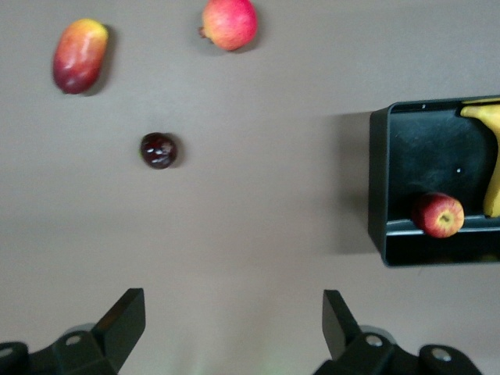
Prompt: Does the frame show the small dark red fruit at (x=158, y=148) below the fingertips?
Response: No.

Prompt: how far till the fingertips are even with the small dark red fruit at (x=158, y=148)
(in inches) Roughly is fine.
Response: Depth-wise, along the approach, the small dark red fruit at (x=158, y=148) lies in front of the fingers by 13 in.

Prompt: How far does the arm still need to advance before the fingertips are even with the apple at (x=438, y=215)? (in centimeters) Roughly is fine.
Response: The remaining forward travel before the fingers are even with the apple at (x=438, y=215) is 31 cm.

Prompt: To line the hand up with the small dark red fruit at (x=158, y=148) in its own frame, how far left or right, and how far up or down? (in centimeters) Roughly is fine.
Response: In the gripper frame, pointing the fingers straight at the small dark red fruit at (x=158, y=148) calls for a shift of 14 cm to the left and 10 cm up.

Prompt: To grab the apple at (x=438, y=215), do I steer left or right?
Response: Compared with the jaws, the apple at (x=438, y=215) is off to the right.

